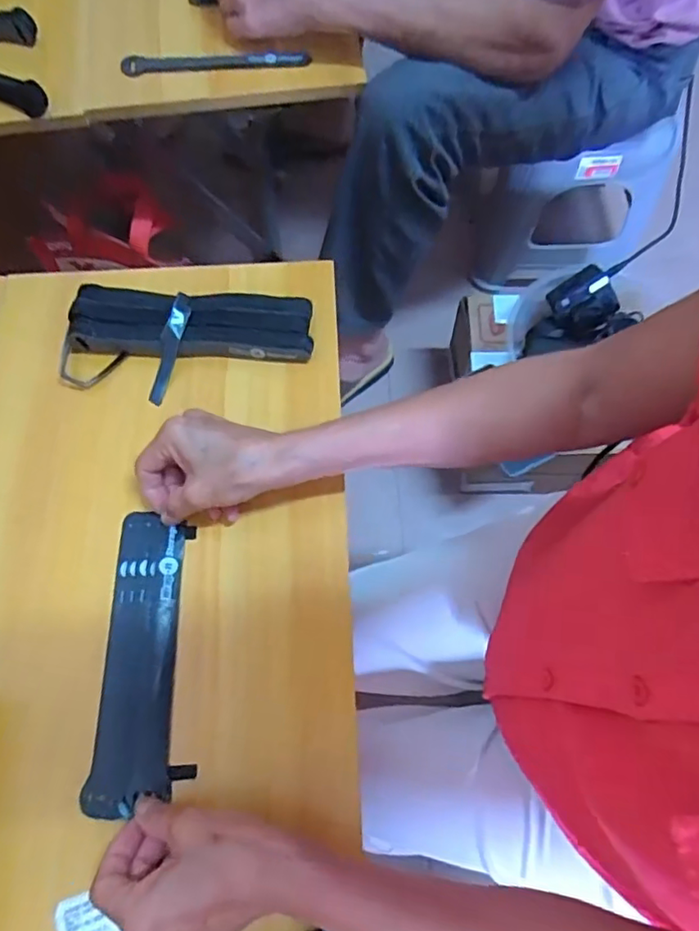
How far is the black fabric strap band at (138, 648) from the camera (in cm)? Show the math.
Endpoints: (176, 525), (130, 817)
Actual size: about 20.8 cm
Size in the image = sqrt((176 - 130)^2 + (817 - 525)^2) = 296 px
Focal length: about 580 px
Depth = focal length * actual size / size in the image = 580 * 20.8 / 296 = 40.8 cm
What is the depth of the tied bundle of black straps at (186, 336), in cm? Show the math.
Endpoints: (64, 339), (312, 353)
Actual size: about 20.7 cm
Size in the image = sqrt((312 - 64)^2 + (353 - 339)^2) = 248 px
Depth = focal length * actual size / size in the image = 580 * 20.7 / 248 = 48.4 cm
